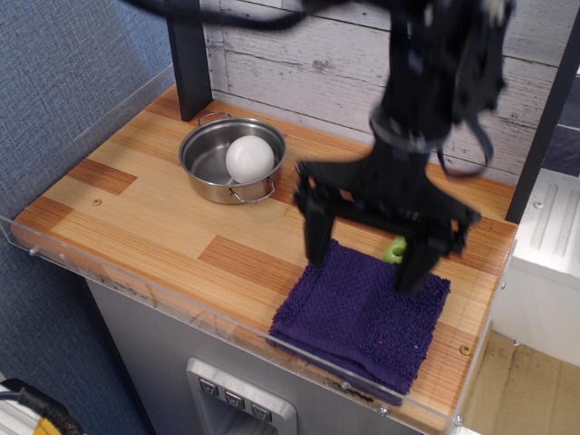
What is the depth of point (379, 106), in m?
0.272
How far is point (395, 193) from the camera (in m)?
0.288
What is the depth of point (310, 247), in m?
0.330
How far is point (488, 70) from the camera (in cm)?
23.8
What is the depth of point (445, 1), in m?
0.195
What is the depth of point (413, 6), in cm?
19.8
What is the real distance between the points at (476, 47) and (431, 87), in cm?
2.5
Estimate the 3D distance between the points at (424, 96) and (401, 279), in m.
0.129
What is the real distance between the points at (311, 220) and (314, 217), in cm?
0.3
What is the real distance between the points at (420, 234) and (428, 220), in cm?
1.3
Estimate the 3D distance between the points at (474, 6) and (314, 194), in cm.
13.5
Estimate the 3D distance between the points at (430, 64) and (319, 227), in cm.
11.3
